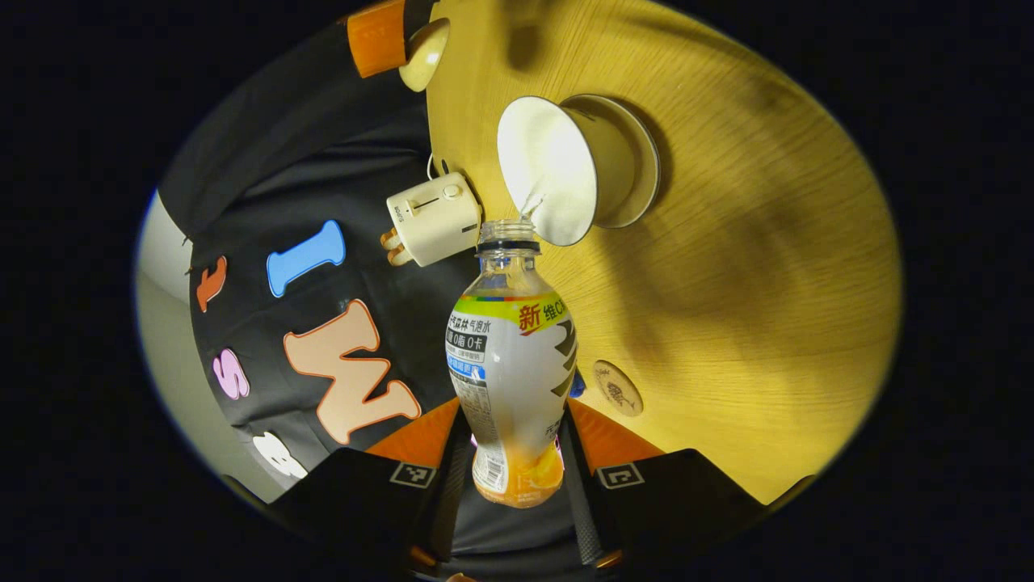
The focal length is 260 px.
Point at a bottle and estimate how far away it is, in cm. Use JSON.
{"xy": [511, 338], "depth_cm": 8.9}
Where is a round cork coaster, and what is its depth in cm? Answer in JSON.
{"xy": [615, 385], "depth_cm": 32.4}
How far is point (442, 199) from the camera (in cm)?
37.5
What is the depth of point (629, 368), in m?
0.272
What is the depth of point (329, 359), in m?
0.482
